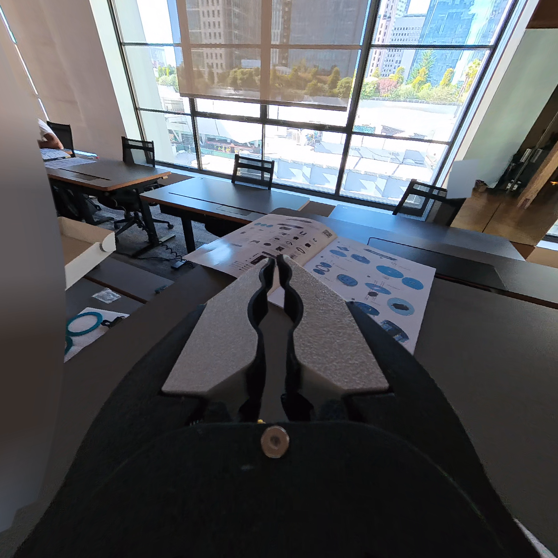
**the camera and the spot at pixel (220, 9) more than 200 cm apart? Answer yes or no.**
Yes.

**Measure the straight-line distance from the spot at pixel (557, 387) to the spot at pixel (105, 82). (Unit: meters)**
5.504 m.

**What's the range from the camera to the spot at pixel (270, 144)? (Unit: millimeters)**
3476 mm.

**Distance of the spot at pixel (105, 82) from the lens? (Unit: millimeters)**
3622 mm.

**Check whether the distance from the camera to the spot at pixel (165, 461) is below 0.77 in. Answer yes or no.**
No.

